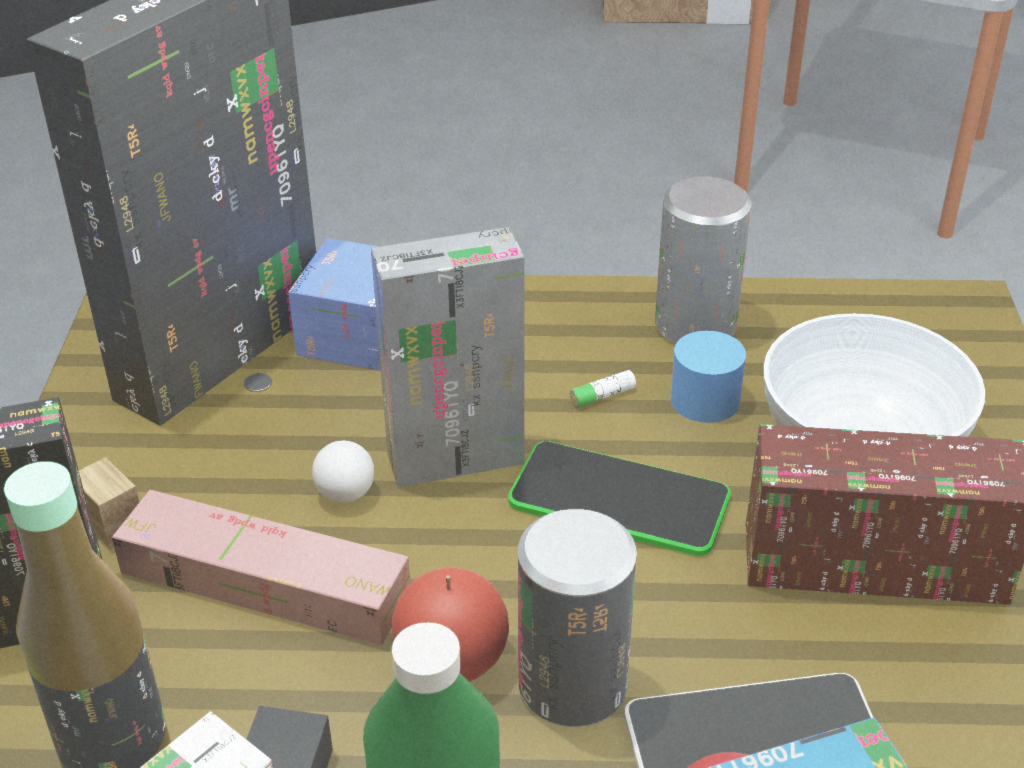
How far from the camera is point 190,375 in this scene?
3.497 ft

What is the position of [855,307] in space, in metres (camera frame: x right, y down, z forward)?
(0.281, -0.063, 1.170)

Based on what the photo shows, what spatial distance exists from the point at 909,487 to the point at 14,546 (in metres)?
0.539

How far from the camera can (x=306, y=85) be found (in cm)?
303.9

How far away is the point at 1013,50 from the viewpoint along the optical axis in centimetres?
314.7

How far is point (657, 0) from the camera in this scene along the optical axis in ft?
10.585

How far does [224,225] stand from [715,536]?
0.414 metres

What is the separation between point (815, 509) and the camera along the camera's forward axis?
88.3cm

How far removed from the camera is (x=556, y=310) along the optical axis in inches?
46.04

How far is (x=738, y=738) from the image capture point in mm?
830

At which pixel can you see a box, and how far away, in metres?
[179,185], 0.982 metres

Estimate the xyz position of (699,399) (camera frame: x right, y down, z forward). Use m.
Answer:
(0.137, 0.011, 1.047)

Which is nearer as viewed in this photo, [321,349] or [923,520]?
[923,520]

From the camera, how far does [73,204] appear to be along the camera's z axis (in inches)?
38.05

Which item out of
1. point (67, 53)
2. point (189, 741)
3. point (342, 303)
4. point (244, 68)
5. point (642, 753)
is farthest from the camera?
point (342, 303)

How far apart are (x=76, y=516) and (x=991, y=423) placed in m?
0.675

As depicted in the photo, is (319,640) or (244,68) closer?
(319,640)

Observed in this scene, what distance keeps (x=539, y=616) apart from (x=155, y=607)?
0.278 meters

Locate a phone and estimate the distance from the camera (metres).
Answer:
(623,496), 0.987 metres
